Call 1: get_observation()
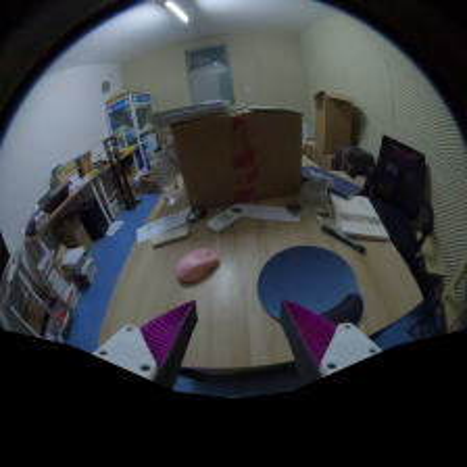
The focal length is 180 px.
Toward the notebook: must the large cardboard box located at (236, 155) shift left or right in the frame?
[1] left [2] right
2
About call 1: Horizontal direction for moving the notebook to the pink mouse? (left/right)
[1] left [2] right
1
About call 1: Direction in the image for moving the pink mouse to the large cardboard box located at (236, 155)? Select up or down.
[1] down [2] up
2
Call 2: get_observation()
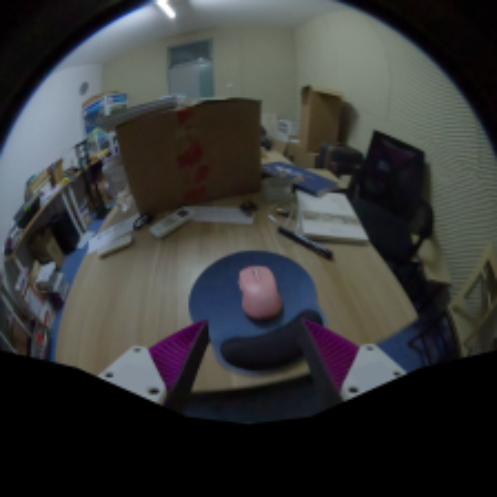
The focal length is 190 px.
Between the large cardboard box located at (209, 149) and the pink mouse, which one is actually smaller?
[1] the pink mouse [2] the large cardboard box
1
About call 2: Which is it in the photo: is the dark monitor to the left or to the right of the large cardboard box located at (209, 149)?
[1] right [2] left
1
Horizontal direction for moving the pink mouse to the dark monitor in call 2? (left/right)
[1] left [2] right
2
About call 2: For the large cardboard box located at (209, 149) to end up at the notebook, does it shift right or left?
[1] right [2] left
1
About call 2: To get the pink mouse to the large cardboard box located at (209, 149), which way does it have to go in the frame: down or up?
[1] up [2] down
1
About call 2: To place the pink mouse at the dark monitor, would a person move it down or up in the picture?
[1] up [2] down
1
